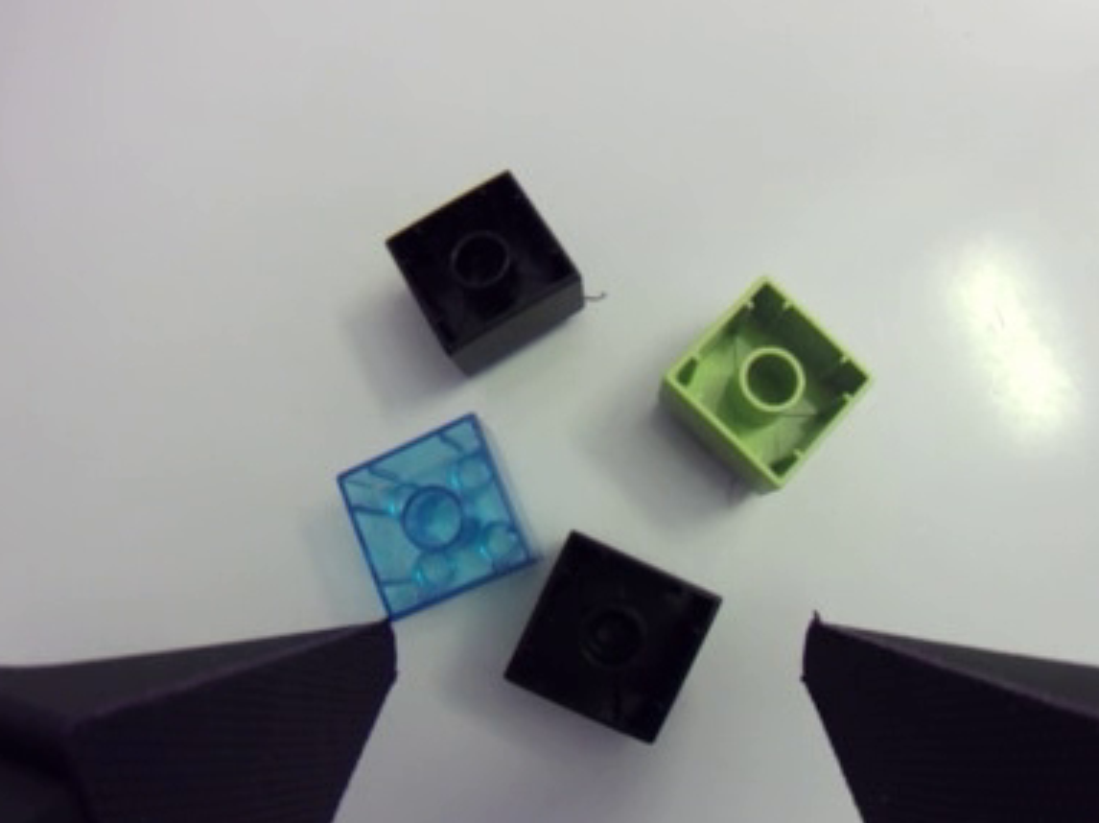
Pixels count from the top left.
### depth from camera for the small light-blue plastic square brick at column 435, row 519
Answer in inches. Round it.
5 inches

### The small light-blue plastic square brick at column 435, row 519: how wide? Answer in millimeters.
31 millimeters

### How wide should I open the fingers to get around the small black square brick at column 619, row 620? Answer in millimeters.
31 millimeters

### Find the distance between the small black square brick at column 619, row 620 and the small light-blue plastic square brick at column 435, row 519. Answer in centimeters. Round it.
4 centimeters

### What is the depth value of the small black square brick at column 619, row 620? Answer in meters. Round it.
0.12 meters

